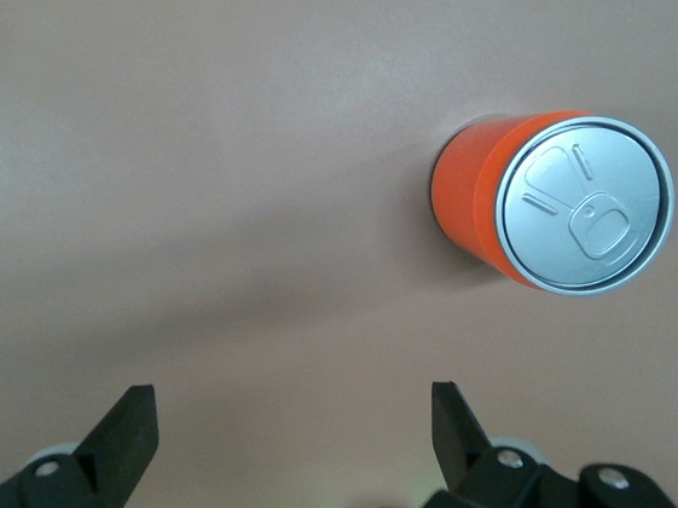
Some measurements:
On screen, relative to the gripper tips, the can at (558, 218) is higher.
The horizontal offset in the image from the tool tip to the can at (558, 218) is 22.8 centimeters to the right.
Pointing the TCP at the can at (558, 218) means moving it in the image up.
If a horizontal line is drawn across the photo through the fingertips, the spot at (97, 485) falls below it.
